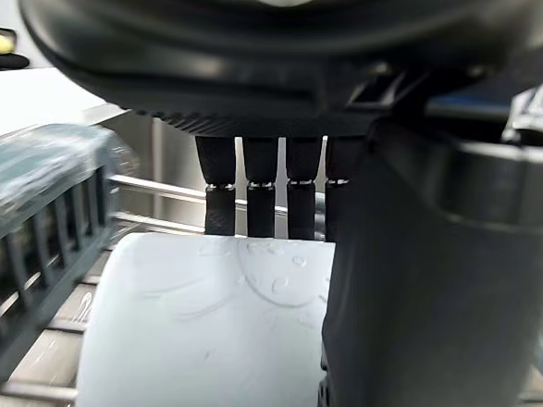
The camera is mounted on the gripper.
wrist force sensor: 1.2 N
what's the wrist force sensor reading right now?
the wrist force sensor reads 1.2 N.
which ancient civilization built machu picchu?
the inca
What's the distance from my viewpoint to pixel (182, 400) in centimetres? Number only.
6
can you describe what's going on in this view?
a black robot hand with several jointed fingers is hanging over a smooth white object with water drops on it. there are shiny metal bars around it, and a grey slatted container sits off to the left. the background looks like bright, reflective metal.
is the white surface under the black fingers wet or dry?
wet
Tell me the distance between the camera and pixel (269, 257). (in centimetres) Number only.
9
How far does the point at (198, 327) lie from the point of view of this shot in centimetres? Number only.
7
